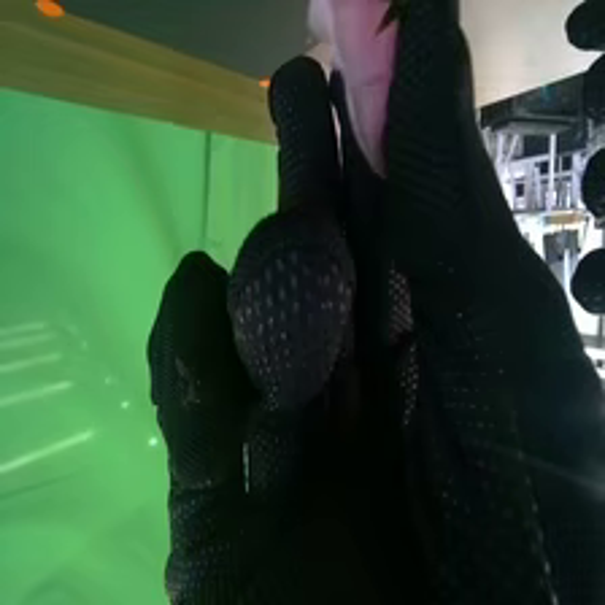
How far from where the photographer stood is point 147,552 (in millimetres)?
985

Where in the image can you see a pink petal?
[360,66]

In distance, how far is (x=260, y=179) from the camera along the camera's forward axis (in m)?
1.233

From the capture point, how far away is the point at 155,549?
39.49 inches

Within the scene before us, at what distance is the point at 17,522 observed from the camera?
0.744 m
